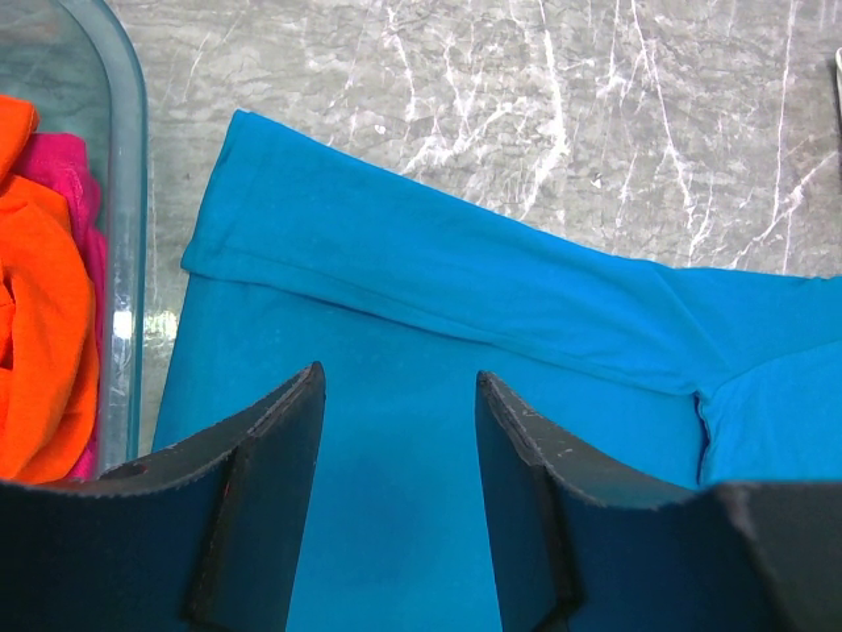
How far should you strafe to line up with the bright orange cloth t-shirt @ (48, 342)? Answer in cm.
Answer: 14.8 cm left
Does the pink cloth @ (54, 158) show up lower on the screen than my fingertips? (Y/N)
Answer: N
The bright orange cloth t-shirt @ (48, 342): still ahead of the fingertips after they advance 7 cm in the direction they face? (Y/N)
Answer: N
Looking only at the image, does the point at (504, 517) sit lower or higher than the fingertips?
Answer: Lower
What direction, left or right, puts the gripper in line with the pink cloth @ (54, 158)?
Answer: Left
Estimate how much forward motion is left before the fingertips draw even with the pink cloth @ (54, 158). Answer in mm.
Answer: 142 mm
